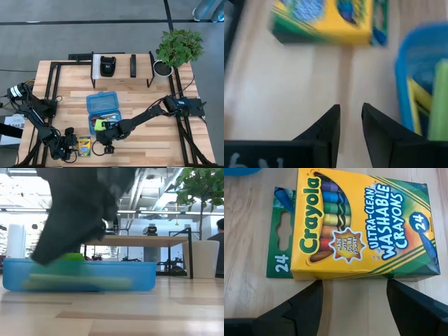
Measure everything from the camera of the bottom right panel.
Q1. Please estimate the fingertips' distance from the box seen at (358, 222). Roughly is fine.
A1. 0.04m

